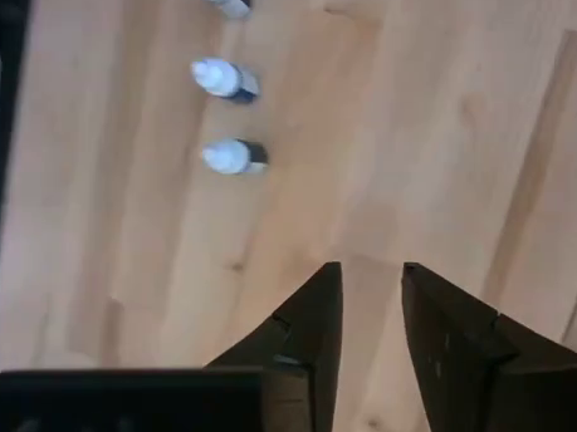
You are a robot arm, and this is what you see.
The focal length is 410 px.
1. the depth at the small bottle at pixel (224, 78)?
Estimated at 200 mm.
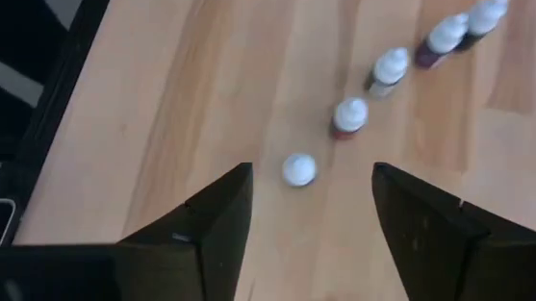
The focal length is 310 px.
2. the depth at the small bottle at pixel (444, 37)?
Estimated at 187 mm.
